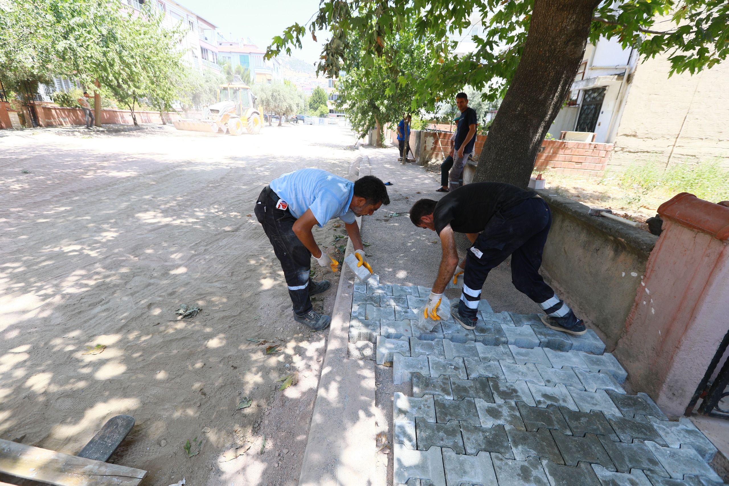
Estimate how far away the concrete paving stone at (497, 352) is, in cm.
268.8
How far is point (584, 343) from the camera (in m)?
2.783
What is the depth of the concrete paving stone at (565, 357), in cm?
266.8
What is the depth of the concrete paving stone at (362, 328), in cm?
286.9
